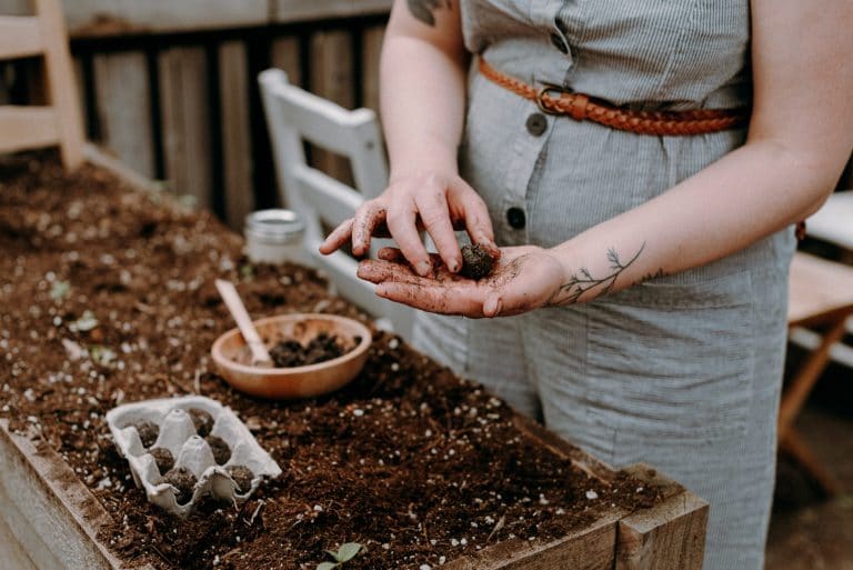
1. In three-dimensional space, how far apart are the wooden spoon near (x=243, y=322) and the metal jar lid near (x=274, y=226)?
0.33 m.
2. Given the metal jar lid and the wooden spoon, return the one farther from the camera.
The metal jar lid.
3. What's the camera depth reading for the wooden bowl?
1.38 m.
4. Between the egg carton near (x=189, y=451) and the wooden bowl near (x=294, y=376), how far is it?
0.16 m.
